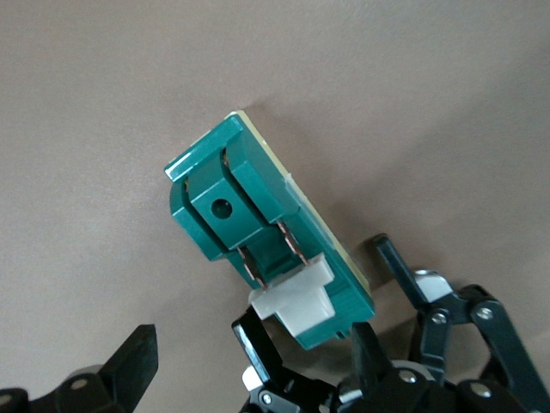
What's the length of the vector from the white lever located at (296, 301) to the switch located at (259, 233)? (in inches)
1.4 in
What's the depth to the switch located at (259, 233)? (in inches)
5.4 in
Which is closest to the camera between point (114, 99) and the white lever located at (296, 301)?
The white lever located at (296, 301)
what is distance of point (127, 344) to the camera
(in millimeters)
129 mm
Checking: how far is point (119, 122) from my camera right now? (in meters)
0.174 m
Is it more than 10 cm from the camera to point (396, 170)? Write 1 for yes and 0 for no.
1
